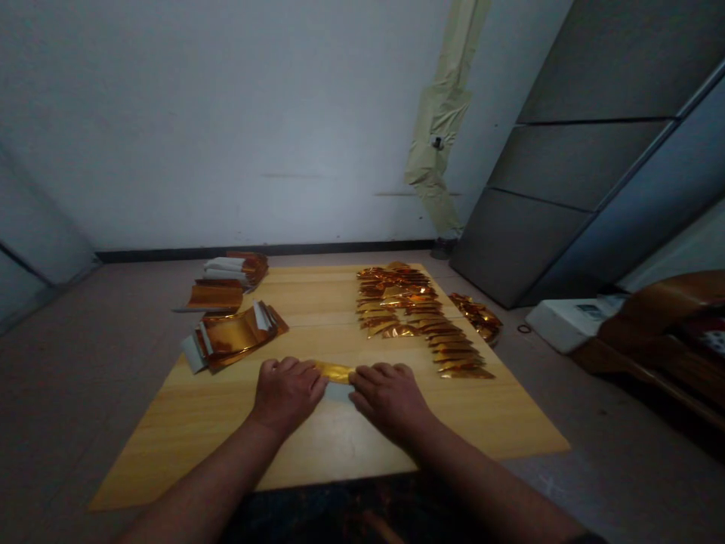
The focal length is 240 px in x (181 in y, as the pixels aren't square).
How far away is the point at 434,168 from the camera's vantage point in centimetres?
147.1

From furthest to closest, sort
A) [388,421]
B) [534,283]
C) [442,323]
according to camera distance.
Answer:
[534,283] → [442,323] → [388,421]

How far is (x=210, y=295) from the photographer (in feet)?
1.916

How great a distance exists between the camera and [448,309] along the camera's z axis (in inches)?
23.27

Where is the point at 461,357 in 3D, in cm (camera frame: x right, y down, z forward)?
(18.7, 21.5, 46.7)

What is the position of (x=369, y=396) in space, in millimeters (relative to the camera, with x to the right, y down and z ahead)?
(9, 243, 357)

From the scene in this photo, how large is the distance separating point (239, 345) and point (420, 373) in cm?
33.5

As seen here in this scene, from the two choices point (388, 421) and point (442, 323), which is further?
point (442, 323)

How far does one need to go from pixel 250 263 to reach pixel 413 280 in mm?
457

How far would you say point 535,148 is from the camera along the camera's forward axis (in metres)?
1.082

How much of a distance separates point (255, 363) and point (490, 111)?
1847 mm

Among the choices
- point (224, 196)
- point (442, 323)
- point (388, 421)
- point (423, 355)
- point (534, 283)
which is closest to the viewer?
point (388, 421)

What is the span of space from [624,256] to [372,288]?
1329 millimetres

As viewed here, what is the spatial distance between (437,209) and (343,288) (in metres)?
1.400

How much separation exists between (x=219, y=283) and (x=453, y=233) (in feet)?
5.771

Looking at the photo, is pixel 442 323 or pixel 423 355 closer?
pixel 423 355

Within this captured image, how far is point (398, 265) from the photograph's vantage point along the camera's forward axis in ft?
2.575

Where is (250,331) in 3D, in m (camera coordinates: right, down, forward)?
(-0.223, 0.156, 0.465)

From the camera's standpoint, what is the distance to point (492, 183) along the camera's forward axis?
1.227 meters

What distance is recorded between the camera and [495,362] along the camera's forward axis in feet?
1.540

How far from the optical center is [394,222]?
1719mm

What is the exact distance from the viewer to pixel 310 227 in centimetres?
166.2
